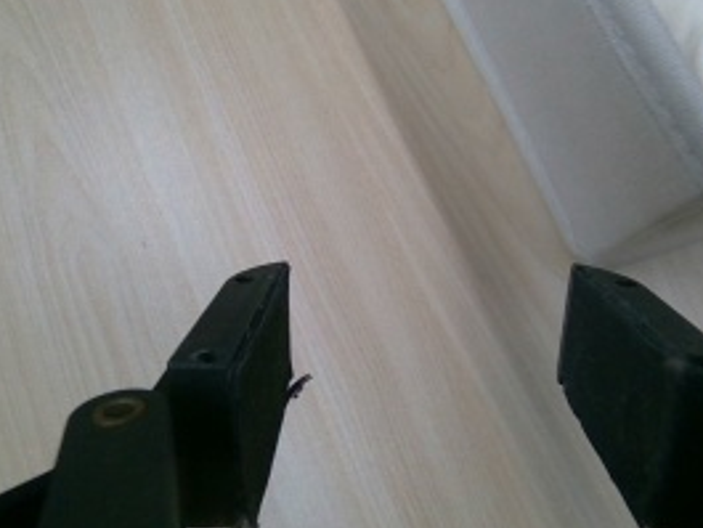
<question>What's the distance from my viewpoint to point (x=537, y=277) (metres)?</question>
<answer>0.209 m</answer>
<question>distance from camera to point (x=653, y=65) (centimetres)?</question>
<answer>11.2 cm</answer>
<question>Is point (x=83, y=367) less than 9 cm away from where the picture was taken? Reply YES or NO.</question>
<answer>NO</answer>
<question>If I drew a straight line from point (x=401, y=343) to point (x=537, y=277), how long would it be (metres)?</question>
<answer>0.055 m</answer>
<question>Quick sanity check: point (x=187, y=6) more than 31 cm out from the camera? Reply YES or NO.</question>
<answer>NO</answer>
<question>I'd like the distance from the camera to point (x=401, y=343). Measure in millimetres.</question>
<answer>211 mm</answer>
